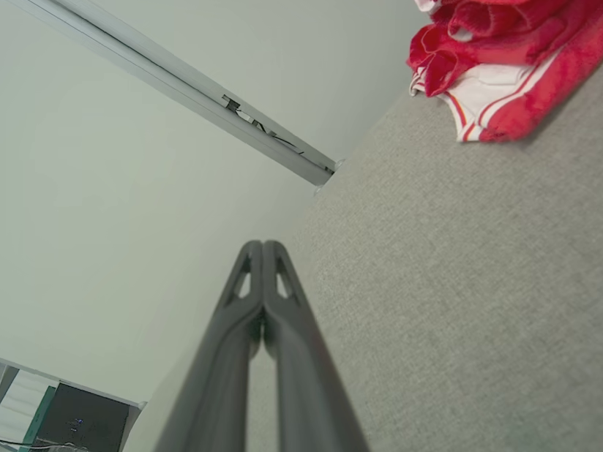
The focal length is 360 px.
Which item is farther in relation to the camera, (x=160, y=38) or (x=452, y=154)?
(x=160, y=38)

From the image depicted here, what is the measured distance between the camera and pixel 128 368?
3.483ft

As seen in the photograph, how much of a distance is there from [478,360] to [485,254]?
0.189 ft

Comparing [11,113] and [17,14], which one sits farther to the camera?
[11,113]

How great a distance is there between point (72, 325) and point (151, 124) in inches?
25.65

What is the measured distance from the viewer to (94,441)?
1.816 metres

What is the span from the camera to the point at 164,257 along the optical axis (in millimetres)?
841

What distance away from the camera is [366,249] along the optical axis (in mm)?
293

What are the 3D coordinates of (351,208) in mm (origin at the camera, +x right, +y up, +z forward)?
(47, 18, 351)

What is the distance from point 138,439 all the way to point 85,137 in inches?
22.43

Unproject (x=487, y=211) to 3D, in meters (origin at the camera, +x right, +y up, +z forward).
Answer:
(0.107, 0.009, 0.219)

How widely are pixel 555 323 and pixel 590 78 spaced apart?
0.455ft

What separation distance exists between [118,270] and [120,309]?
14.1cm

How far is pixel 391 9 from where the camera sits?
60.5 centimetres

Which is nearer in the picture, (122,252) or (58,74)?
(58,74)

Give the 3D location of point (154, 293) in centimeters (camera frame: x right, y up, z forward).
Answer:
(-38.1, -17.3, 90.0)

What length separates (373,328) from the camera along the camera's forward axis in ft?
0.797

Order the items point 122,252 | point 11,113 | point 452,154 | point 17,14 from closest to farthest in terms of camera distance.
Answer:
1. point 452,154
2. point 17,14
3. point 11,113
4. point 122,252

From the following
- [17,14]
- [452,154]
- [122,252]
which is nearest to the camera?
[452,154]

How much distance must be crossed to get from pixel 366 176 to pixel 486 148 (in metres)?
0.130

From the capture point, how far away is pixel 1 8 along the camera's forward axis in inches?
21.03

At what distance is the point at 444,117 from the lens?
302 mm

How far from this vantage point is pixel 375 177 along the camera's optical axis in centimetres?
34.5
